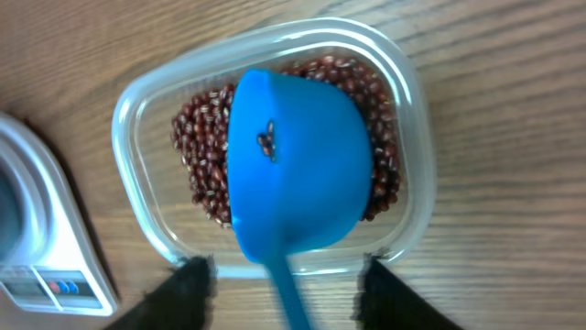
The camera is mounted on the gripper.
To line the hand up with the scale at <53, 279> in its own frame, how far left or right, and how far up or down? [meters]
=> Left: 0.247 meters, down: 0.165 meters.
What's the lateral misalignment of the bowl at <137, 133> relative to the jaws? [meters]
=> Left: 0.085 meters.
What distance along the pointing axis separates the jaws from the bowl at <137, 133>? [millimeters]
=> 84 millimeters.
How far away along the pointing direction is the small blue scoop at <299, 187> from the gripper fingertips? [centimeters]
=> 2.4 centimeters.
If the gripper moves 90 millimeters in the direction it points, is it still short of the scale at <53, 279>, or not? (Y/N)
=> Y.
